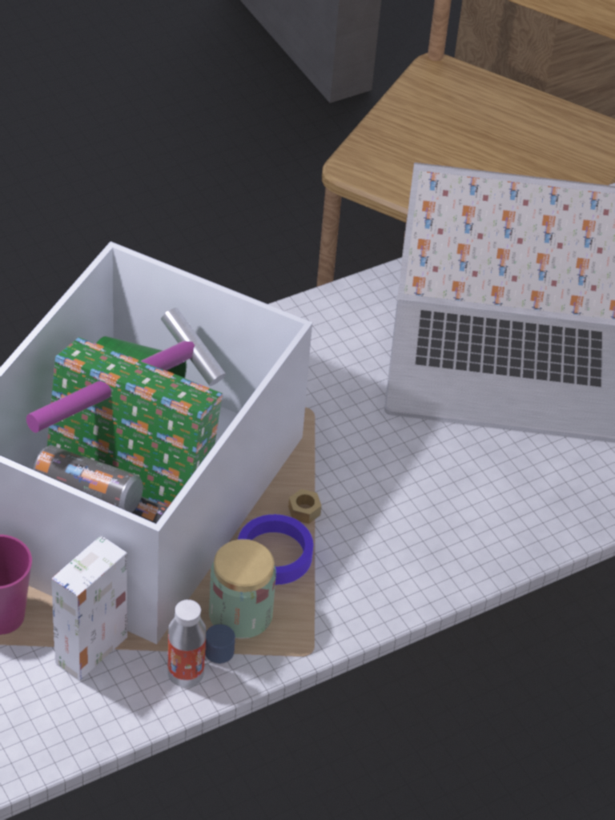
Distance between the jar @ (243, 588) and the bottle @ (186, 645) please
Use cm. Roughly 10cm
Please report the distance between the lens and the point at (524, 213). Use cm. Roughly 297cm
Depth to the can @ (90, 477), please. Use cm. Roughly 260cm
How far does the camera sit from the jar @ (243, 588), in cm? Roughly 253cm
